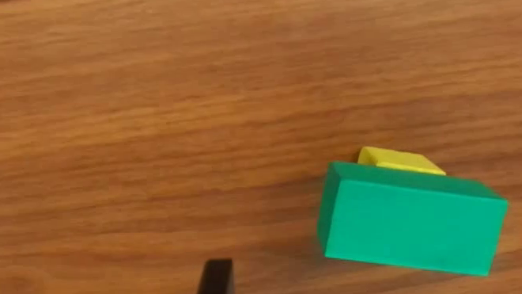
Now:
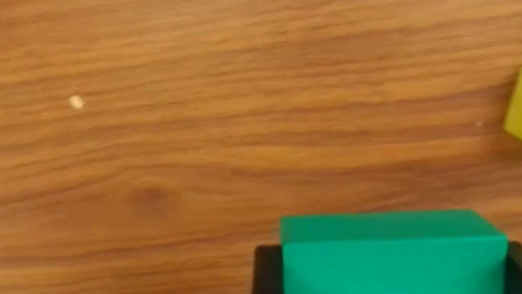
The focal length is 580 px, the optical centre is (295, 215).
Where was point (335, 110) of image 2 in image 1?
[193, 198]
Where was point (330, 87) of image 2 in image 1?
[187, 177]
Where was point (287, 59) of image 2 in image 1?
[143, 152]
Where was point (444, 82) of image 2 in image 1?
[293, 170]
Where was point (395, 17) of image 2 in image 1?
[243, 113]
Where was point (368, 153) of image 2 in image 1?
[227, 236]
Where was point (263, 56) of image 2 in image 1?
[120, 150]
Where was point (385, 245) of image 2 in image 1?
out of view
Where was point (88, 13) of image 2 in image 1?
out of view
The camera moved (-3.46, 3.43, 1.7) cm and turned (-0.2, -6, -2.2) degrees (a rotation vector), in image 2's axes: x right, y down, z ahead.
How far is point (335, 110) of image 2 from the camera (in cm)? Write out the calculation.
Match in image 1: (193, 198)
Lens distortion: small
Without the rotation = (193, 198) rotated by (0.2, 6, 2.2) degrees = (255, 194)
Disparity in y = 194 - 110 = 84 px
Pixels from centre = 194 - 215 = -21 px
Depth = (focal length * move down - pixels from centre * move ahead) / disparity = (580 * 3.43 - (-21) * 1.7) / 84 = (1989.4 - (-35.7)) / 84 = 2025.1 / 84 = 24.1 cm
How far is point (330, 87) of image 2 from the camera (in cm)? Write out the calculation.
Match in image 1: (187, 177)
Lens distortion: small
Without the rotation = (187, 177) rotated by (0.2, 6, 2.2) degrees = (250, 173)
Disparity in y = 173 - 87 = 86 px
Pixels from centre = 173 - 215 = -42 px
Depth = (focal length * move down - pixels from centre * move ahead) / disparity = (580 * 3.43 - (-42) * 1.7) / 86 = (1989.4 - (-71.4)) / 86 = 2060.8 / 86 = 24.0 cm
